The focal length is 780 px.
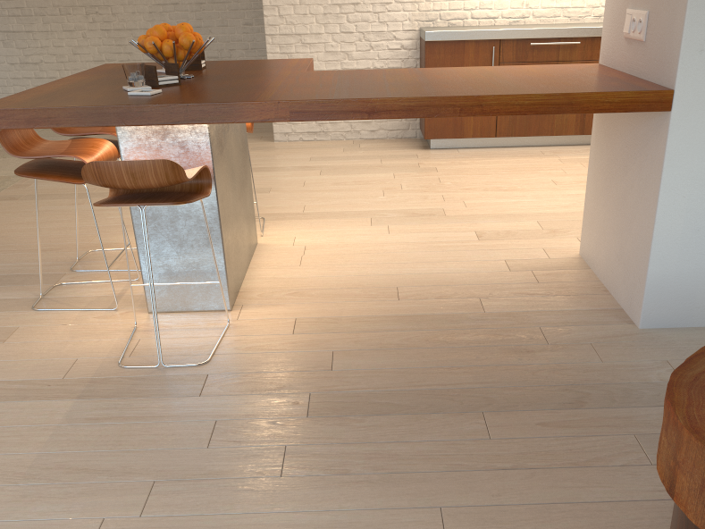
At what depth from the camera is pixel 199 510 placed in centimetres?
210

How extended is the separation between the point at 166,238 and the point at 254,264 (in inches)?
30.2

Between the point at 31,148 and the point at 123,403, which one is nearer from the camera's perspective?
the point at 123,403

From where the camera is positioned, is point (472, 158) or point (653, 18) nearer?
point (653, 18)

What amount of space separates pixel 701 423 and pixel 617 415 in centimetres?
93

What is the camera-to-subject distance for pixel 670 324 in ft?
10.4

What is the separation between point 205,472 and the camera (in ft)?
7.48

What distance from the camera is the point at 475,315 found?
11.0 feet

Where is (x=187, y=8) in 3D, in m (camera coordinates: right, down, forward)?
(-1.68, -2.56, 8.61)

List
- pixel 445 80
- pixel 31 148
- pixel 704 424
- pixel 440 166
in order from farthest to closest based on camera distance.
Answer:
pixel 440 166, pixel 31 148, pixel 445 80, pixel 704 424

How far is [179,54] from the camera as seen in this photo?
3.62 m

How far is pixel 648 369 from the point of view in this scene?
111 inches

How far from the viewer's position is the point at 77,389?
9.32ft

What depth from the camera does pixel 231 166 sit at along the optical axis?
376 centimetres

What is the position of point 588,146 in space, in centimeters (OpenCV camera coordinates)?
(200, -98, 680)

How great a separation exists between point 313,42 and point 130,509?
5.69 m

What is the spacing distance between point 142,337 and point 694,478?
235cm

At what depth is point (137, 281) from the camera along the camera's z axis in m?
3.94

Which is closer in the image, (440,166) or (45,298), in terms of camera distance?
(45,298)

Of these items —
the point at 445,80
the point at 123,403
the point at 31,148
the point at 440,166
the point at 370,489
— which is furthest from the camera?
the point at 440,166

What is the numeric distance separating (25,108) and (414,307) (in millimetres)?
1691

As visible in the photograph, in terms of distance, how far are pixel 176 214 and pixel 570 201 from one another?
2771mm

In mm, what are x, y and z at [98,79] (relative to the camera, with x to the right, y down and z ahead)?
(-1145, -819, 3777)
